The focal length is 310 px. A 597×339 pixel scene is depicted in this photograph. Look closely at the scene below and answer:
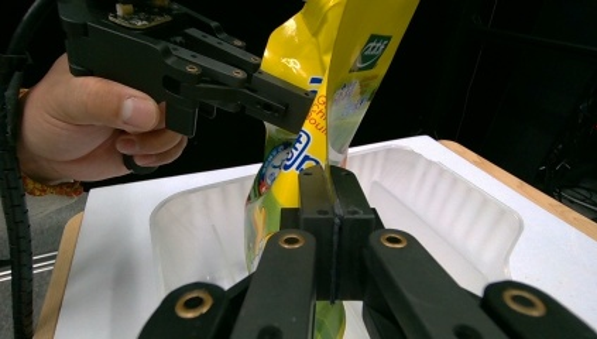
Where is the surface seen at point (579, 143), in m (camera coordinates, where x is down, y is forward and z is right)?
(-0.127, 1.480, 1.366)

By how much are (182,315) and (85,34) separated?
0.478 ft

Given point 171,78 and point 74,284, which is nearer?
point 171,78

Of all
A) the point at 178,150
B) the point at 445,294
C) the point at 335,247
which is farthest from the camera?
the point at 178,150

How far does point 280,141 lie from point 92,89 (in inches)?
3.70

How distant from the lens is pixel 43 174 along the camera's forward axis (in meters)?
0.197

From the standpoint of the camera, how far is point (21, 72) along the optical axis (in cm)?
16.4

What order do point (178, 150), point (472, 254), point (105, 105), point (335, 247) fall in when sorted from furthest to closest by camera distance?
1. point (472, 254)
2. point (178, 150)
3. point (105, 105)
4. point (335, 247)

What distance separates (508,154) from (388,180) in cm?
133.1

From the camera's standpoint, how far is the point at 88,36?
140mm

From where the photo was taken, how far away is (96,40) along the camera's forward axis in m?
0.138

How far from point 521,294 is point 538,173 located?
1.650 m

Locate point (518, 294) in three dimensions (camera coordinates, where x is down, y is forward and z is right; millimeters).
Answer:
(22, 54, 39)

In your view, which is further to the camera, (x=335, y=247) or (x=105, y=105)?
(x=105, y=105)

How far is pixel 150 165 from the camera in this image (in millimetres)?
212

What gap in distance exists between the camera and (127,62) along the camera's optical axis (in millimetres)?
143

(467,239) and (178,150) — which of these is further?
(467,239)

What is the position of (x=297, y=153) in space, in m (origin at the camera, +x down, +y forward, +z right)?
(-0.007, 0.125, -0.001)

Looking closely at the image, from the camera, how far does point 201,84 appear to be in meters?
0.147

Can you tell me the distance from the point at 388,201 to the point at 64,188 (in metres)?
0.259

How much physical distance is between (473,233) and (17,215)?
308 mm

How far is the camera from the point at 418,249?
2.60 inches

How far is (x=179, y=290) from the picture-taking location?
0.057 metres
